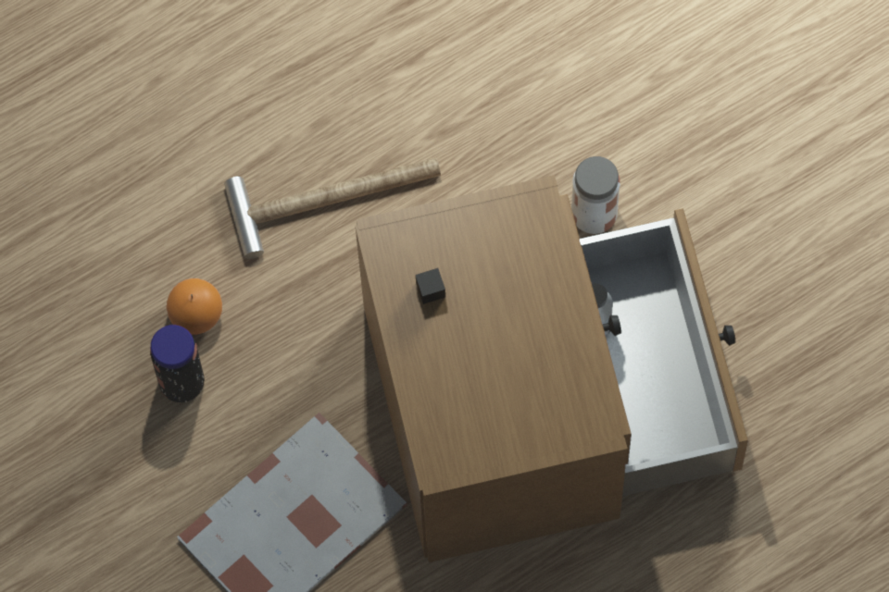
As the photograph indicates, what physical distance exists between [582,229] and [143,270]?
59.0 centimetres

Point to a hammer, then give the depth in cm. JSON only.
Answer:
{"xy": [313, 199], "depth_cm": 478.2}

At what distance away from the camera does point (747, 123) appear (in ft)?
15.869

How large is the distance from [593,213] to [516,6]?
0.361m

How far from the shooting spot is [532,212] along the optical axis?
447.5 cm

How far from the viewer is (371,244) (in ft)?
14.643

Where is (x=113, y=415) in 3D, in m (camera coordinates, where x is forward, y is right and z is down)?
(4.708, -0.436, 0.158)

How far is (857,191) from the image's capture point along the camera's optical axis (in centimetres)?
480.1

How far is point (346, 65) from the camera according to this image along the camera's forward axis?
4.875m

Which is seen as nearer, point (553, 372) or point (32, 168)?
point (553, 372)

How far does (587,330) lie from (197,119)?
0.726 meters

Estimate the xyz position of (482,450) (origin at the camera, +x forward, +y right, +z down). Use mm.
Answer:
(4369, 46, 189)

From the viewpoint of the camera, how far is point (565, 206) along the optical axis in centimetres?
449.5

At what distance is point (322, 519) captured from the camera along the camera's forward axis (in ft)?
15.241

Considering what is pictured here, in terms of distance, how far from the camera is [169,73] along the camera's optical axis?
4875 millimetres

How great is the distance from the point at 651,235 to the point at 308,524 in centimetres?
58.5

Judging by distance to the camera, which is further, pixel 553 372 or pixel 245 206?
pixel 245 206

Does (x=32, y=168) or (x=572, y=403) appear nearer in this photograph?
(x=572, y=403)
